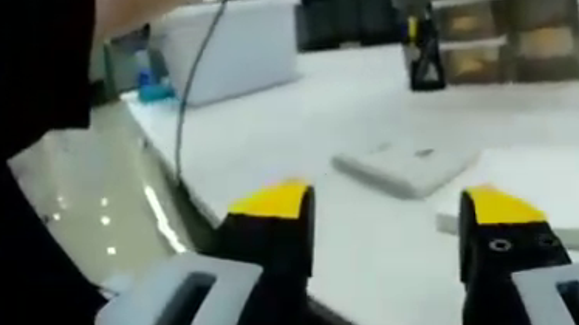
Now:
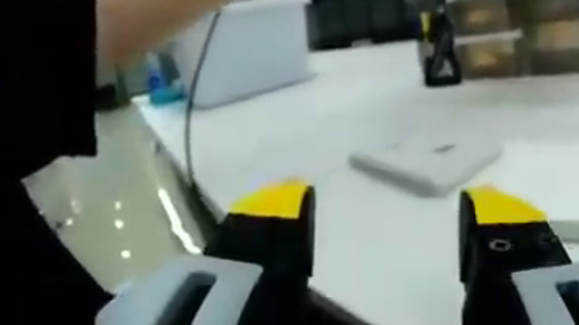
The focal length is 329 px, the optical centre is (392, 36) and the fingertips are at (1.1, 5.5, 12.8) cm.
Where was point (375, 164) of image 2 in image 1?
[358, 167]
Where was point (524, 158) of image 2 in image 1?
[505, 164]
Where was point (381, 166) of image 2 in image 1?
[363, 168]
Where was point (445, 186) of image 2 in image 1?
[423, 189]
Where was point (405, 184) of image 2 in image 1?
[385, 187]
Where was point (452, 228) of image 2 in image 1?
[434, 231]
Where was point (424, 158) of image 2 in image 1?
[406, 162]
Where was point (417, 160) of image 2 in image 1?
[399, 163]
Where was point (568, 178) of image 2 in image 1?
[545, 185]
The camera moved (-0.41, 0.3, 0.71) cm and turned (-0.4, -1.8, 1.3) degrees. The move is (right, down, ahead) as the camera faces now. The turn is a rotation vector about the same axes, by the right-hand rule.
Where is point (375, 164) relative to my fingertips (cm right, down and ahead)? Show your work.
In image 1: (358, 167)
Lens distortion: small
Without the rotation = (358, 167) rotated by (0.4, 1.8, -1.3) degrees = (371, 165)
Shift in x = 371 - 375 = -4 px, too small to triangulate
Depth by eye ≈ 26.2 cm
Right of the camera ≈ -1.5 cm
Down from the camera ≈ 10.8 cm
Offset = (right, down, depth) - fingertips = (-1.5, 10.8, 26.2) - (1.1, 5.5, 12.8) = (-2.6, 5.3, 13.4) cm
If I closed now, would that point be between the fingertips? no
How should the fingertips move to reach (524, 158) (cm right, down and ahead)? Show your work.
In image 1: (505, 164)
Lens distortion: too large to triangulate
Depth by eye ≈ 21.1 cm
Right of the camera ≈ 9.4 cm
Down from the camera ≈ 8.8 cm
Offset = (right, down, depth) - fingertips = (9.4, 8.8, 21.1) - (1.1, 5.5, 12.8) = (8.3, 3.3, 8.3) cm
If I closed now, would that point be between the fingertips? no
